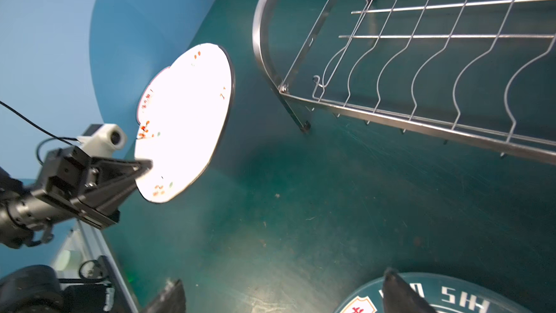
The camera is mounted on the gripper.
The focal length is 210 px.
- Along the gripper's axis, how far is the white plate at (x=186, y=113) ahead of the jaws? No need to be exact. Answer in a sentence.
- The fingertips would draw level with the white plate at (x=186, y=113) after a forward move of 22 centimetres.
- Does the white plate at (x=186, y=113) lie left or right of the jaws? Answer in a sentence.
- Aligning the TCP with the white plate at (x=186, y=113) requires a shift to the left.
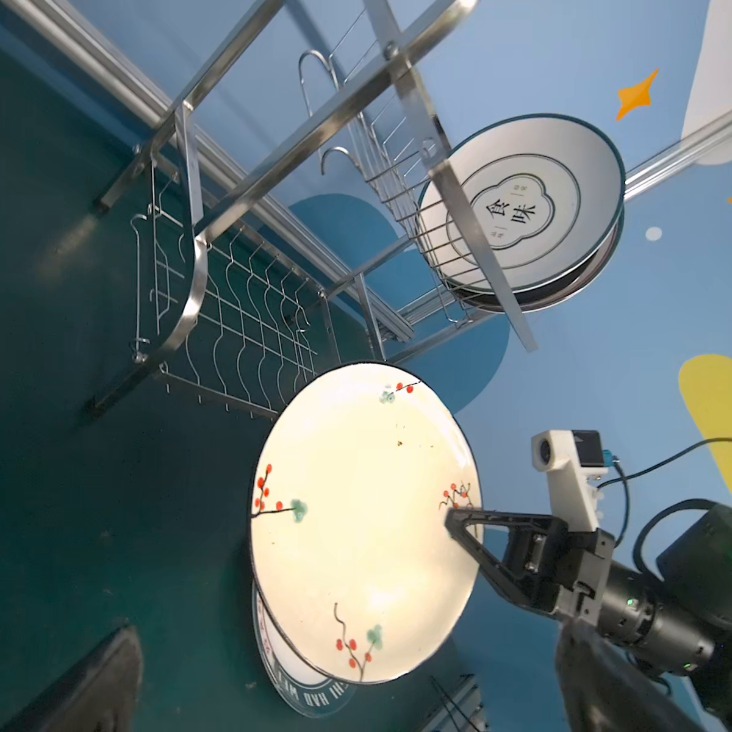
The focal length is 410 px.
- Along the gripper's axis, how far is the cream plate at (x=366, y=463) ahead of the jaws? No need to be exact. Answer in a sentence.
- The fingertips would draw level with the cream plate at (x=366, y=463) after a forward move of 17 centimetres.
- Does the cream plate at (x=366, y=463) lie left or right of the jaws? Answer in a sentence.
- Aligning the TCP with the cream plate at (x=366, y=463) requires a shift to the right.
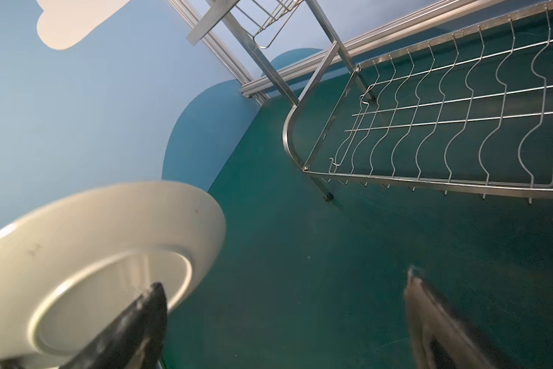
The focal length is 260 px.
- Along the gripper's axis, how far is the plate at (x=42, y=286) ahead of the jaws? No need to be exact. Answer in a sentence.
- The fingertips would draw level with the plate at (x=42, y=286) after a forward move of 5 centimetres.
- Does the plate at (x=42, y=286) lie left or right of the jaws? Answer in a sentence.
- Aligning the TCP with the plate at (x=42, y=286) requires a shift to the left.
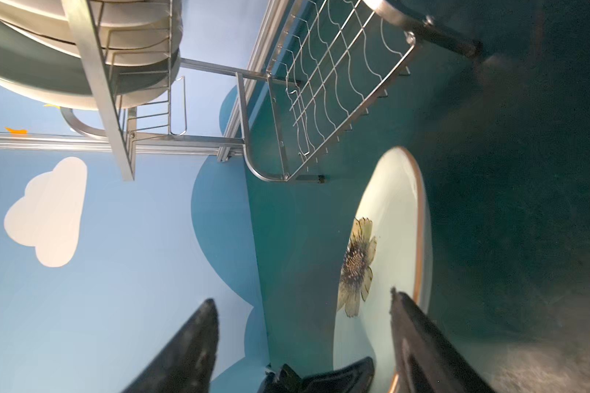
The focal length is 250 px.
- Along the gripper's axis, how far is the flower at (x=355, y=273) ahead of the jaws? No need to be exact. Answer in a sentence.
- The fingertips would draw level with the flower at (x=355, y=273) after a forward move of 10 centimetres.
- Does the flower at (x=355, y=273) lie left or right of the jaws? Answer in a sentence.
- Aligning the TCP with the flower at (x=355, y=273) requires a shift to the right.
